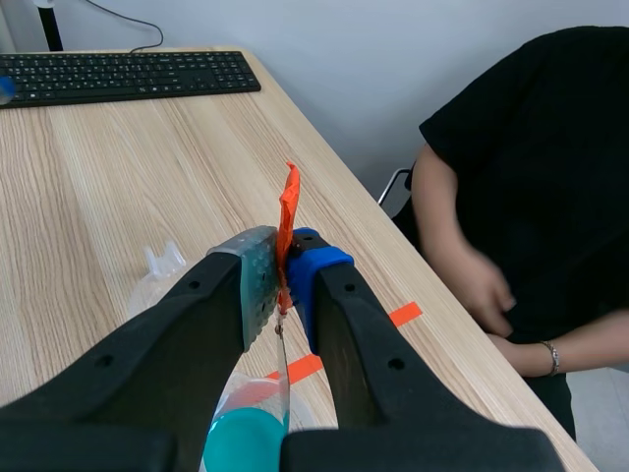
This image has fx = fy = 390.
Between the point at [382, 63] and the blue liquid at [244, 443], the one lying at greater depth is the point at [382, 63].
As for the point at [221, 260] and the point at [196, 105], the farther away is the point at [196, 105].
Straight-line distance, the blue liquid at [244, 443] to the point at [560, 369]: 569 mm.
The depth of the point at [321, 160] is 658 mm.
